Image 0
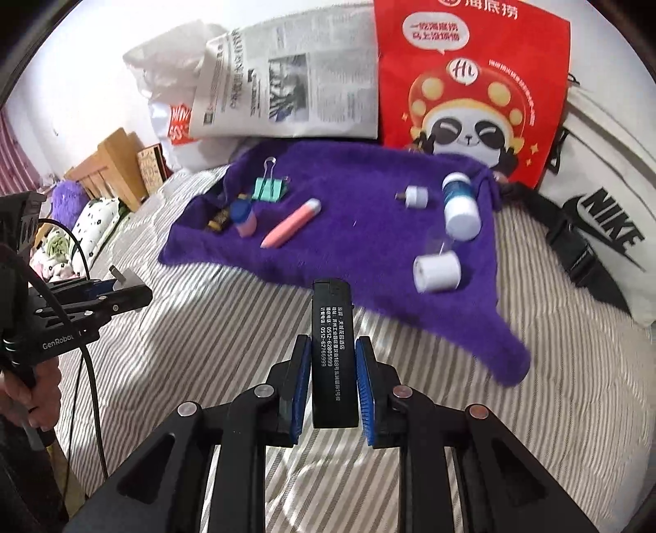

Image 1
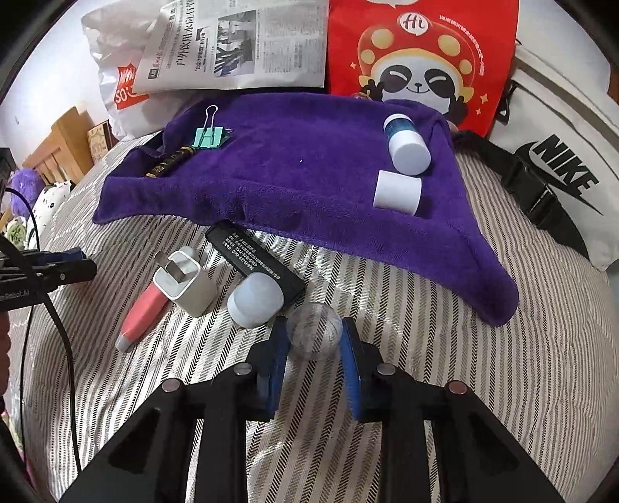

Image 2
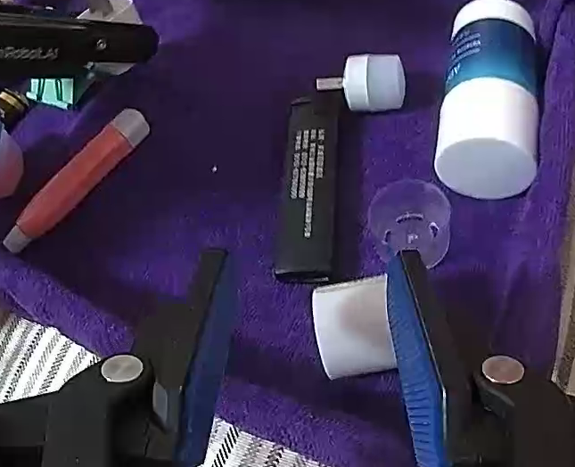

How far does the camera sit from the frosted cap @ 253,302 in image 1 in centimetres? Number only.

11.0

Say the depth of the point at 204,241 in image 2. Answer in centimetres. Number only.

21.2

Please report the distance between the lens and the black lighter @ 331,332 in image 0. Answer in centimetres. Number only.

12.0

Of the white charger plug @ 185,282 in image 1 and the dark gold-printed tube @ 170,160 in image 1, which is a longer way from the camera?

dark gold-printed tube

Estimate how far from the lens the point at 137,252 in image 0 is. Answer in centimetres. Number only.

29.8

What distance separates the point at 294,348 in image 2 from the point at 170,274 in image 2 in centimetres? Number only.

5.8

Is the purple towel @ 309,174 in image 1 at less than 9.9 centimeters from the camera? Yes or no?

No.

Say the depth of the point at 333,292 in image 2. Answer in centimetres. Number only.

15.9

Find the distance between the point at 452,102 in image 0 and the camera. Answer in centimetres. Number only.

21.4

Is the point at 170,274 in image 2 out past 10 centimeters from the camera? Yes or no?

Yes.

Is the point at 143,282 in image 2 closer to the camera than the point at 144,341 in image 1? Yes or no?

No.

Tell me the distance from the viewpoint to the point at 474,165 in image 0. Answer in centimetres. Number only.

24.3

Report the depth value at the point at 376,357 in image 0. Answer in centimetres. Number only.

17.8

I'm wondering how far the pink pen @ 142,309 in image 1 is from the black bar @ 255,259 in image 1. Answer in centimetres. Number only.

8.2

